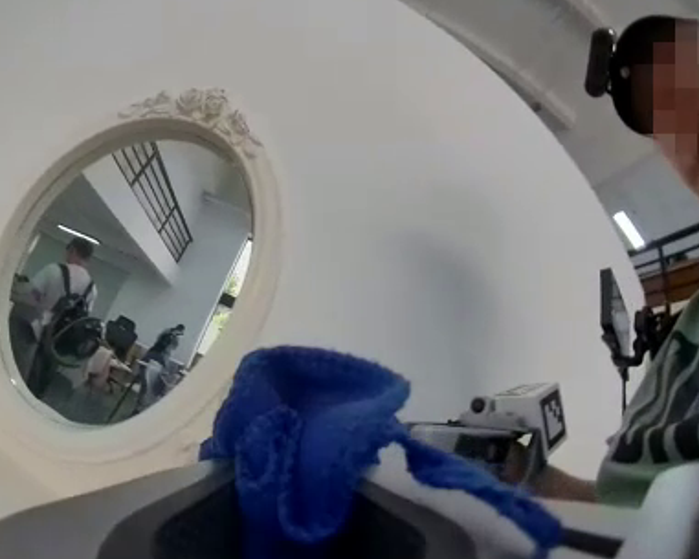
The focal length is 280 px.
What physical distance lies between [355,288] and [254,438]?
1.330 ft

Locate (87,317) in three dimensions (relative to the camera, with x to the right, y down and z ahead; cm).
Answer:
(-42.6, 5.2, 32.4)

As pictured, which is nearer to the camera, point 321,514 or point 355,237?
point 321,514

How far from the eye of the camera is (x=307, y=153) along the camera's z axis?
1.790 ft

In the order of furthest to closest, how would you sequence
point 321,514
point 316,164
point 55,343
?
point 316,164
point 55,343
point 321,514

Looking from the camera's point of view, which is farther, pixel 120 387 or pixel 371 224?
pixel 371 224

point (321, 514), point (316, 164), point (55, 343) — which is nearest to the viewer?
point (321, 514)

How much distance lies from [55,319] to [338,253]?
0.518 metres

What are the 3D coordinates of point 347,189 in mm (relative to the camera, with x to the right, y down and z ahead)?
(0, -175, 544)

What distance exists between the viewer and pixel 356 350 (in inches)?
17.52

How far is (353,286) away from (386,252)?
0.098 meters

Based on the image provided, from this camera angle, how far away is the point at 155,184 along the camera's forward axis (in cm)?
43.3

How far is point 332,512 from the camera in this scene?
73 mm

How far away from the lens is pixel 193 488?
5.9cm

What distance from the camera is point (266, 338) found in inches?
15.93

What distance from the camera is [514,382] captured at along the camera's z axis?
53.3 cm

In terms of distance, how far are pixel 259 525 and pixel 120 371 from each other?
40.5cm

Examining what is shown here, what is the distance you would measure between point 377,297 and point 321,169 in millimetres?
273

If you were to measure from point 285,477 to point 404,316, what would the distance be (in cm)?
43.5

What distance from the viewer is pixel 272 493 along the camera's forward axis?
0.071 metres

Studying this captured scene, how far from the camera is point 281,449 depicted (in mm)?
79

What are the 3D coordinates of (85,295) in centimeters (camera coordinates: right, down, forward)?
(-43.9, 1.4, 33.5)

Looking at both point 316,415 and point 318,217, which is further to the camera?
point 318,217
